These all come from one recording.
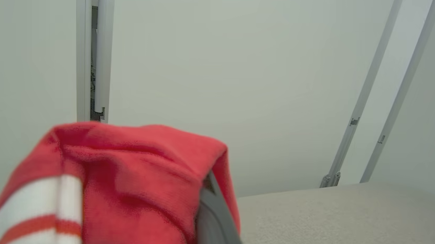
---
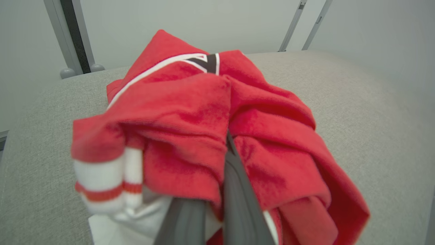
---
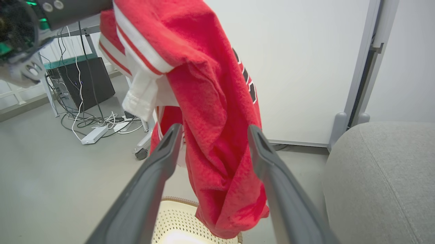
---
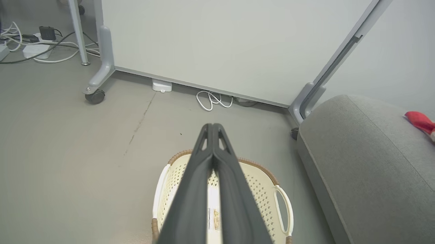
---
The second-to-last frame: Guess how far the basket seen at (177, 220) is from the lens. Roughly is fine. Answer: Roughly 53 centimeters.
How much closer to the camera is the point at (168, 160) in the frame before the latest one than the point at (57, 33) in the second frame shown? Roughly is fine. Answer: 34 centimeters.
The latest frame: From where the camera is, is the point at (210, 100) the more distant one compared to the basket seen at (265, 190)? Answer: Yes.
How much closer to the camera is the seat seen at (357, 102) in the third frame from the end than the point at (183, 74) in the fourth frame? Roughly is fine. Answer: 43 centimeters.
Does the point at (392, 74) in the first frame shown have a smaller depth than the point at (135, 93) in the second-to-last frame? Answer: No.
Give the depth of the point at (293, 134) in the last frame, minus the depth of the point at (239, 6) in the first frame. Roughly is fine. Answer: 14 centimeters.
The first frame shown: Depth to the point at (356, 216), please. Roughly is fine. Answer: Roughly 61 centimeters.
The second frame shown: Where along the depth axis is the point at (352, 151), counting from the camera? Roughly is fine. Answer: Roughly 24 centimeters.
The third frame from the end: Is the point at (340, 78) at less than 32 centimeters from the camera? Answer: No.
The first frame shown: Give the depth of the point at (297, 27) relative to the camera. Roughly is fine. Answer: Roughly 83 centimeters.
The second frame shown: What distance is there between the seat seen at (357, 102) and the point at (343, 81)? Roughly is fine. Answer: Roughly 10 centimeters.
